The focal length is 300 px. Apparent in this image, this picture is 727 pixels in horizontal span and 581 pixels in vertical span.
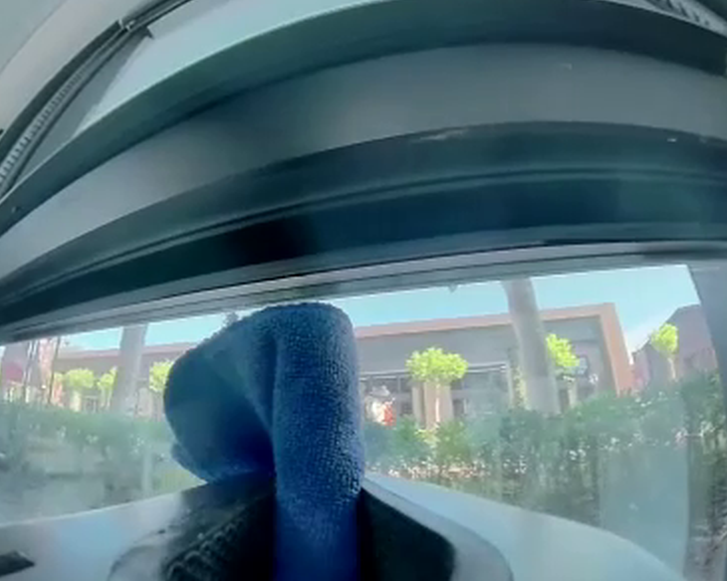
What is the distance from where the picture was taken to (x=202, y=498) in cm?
6.6

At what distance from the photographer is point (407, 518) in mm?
65

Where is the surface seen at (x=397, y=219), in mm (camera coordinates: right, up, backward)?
(17, 35, -150)

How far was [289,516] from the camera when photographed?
71 millimetres

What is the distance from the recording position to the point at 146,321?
20.6 cm

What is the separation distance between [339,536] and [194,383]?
2.94 inches

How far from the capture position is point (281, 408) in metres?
0.09

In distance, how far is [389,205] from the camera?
0.15m

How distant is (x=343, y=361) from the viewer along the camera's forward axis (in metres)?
0.10

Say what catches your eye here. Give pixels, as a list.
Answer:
- clear window glass (556, 402)

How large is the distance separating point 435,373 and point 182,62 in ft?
0.76

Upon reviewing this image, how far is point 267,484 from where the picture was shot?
0.259 ft

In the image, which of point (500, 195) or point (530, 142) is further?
point (500, 195)

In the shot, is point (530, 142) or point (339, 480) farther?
point (530, 142)

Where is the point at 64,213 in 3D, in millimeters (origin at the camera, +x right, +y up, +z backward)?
(-195, 59, -143)

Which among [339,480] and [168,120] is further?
[168,120]

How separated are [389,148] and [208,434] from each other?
0.415ft

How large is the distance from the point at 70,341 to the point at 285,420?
310mm
